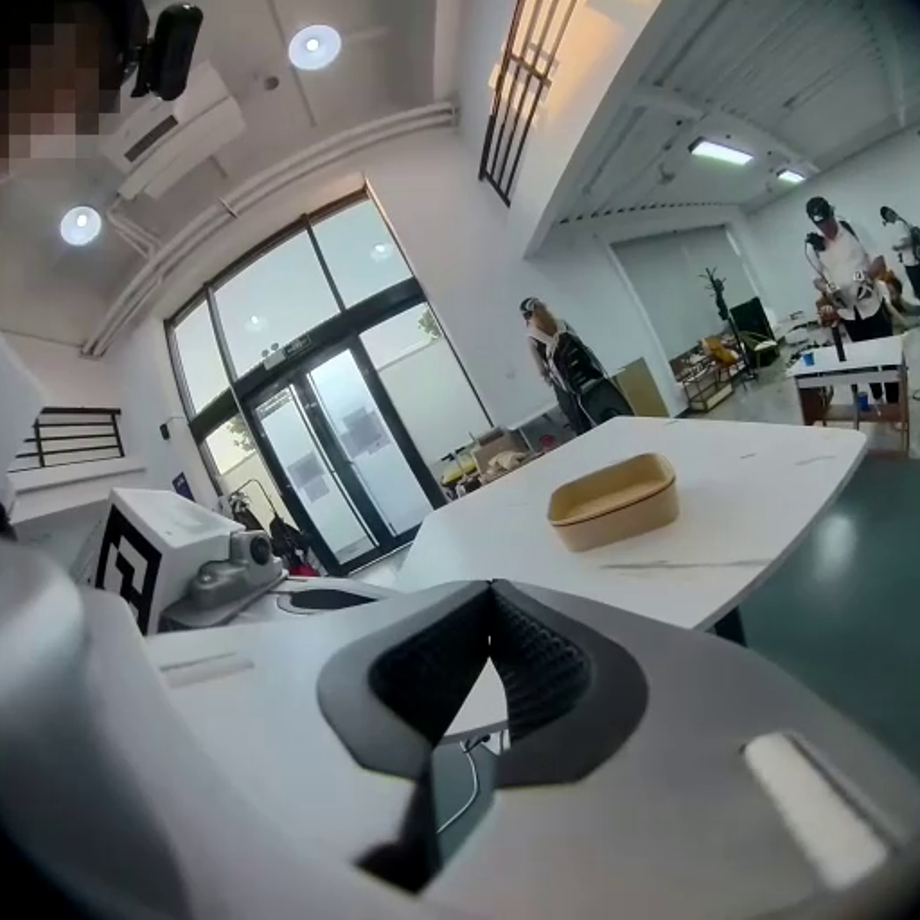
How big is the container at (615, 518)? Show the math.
Physical size ≈ 15.2 cm
Edge pixels: (551, 525), (674, 482)
Apparent size = √((674 - 551)² + (525 - 482)²) = 130 px
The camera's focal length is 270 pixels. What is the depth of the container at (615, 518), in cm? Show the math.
Depth = focal length × physical size / apparent size = 270 × 15.2 / 130 = 31.6 cm
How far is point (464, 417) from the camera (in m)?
3.043
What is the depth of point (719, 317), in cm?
324.6
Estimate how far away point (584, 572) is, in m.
0.291
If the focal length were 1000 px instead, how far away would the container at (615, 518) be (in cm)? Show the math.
Depth = focal length × physical size / apparent size = 1000 × 15.2 / 130 = 116.9 cm
